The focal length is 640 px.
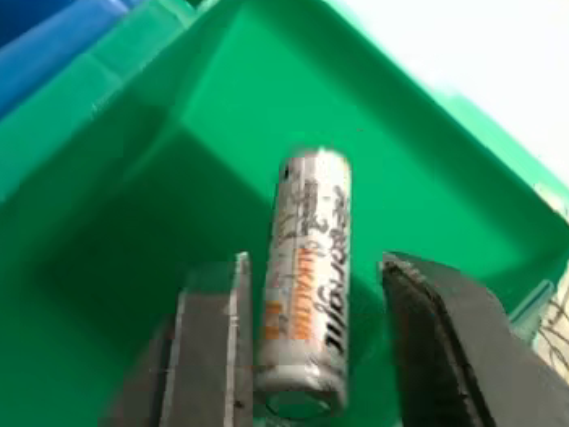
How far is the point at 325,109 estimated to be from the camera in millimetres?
181

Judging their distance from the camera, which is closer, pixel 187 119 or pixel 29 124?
pixel 29 124

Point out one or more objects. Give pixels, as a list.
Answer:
- green bin (115, 383)

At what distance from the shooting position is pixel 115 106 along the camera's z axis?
132 mm

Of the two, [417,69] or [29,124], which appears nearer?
[29,124]

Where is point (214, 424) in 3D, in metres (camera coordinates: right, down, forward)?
(-0.007, 0.020, 0.060)

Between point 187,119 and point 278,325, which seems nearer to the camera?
point 278,325

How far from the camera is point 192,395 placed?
0.06m

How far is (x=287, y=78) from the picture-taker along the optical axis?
7.05 inches

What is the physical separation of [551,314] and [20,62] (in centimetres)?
13.0

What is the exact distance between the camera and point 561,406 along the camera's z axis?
64 mm

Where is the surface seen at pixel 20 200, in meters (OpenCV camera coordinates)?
(-0.050, -0.003, 0.117)

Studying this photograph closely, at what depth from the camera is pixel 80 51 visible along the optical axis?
0.437 feet

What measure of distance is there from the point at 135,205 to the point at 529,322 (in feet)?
0.38

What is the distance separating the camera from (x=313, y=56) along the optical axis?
171 millimetres

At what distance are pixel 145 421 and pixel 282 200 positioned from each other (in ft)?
0.24

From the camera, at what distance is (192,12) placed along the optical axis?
144mm

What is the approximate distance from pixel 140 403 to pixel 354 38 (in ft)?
0.40
